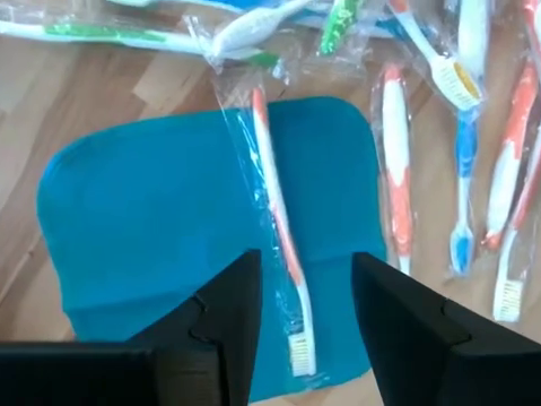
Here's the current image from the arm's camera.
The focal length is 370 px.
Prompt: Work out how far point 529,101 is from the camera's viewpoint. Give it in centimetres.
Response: Around 22 centimetres

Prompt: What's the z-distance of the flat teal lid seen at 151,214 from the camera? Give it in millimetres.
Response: Around 213 millimetres

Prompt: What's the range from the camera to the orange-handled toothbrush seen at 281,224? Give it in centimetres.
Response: Around 22 centimetres

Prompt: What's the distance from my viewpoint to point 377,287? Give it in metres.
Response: Around 0.08 metres

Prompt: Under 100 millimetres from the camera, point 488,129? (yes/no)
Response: No

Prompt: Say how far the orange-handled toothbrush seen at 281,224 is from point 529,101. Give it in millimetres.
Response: Around 170 millimetres

